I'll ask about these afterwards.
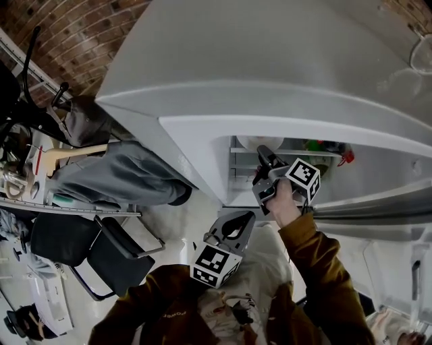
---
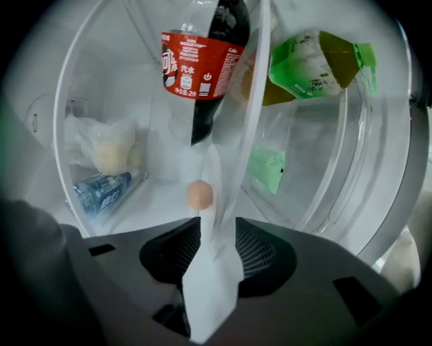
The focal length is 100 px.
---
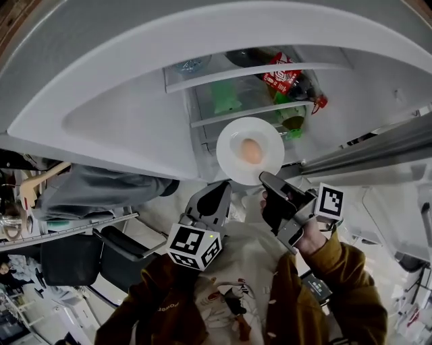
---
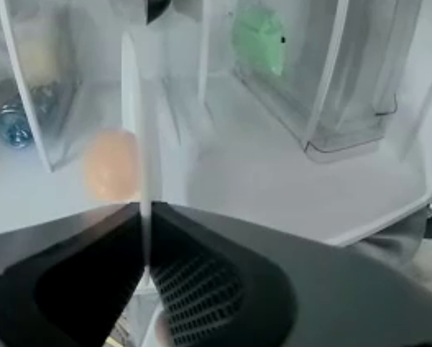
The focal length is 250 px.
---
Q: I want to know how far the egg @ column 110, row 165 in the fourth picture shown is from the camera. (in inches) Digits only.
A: 5.2
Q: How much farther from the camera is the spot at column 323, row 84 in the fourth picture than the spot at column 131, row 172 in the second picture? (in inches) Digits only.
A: 3.2
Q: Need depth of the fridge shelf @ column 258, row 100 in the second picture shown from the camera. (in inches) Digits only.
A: 2.5
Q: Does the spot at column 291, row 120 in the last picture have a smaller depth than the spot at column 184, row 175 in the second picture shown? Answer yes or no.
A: No.
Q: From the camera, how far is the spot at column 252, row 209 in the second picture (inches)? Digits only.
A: 11.0
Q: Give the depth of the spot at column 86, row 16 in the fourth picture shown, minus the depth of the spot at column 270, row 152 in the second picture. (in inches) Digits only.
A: 5.0
